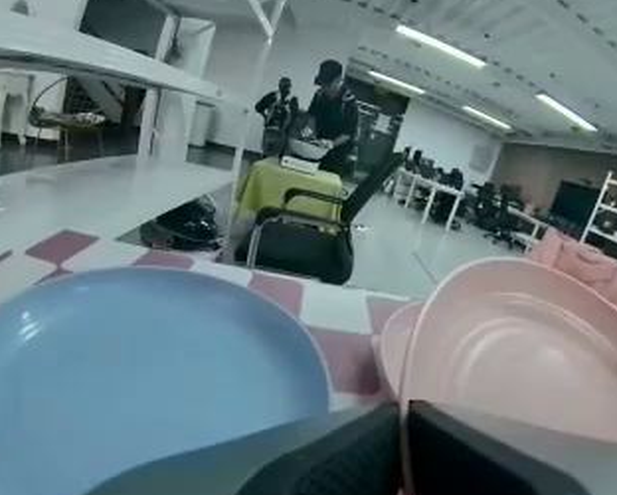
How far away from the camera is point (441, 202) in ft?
16.901

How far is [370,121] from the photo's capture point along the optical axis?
5380 millimetres

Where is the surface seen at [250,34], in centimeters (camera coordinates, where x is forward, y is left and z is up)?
(457.9, 114.7, 349.6)

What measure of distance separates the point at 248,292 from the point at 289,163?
6.571ft

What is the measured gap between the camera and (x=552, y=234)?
4.675 feet

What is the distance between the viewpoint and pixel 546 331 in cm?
15.3

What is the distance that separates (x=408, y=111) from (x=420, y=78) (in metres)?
0.664

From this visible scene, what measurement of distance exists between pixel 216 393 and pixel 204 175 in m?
1.528

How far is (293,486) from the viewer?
2.72 inches

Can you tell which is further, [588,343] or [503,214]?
[503,214]

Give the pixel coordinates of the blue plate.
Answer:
(107,385)

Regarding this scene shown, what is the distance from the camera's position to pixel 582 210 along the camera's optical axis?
3537 mm

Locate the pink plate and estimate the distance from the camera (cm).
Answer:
[534,359], 14.2 cm

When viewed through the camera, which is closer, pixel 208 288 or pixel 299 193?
pixel 208 288

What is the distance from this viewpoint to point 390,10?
3.307 m

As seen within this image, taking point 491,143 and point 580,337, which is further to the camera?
point 491,143

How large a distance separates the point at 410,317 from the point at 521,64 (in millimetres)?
4716

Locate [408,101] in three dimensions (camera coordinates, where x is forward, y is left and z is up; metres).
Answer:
(5.119, -1.745, 2.788)

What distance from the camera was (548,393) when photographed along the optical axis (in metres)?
0.127
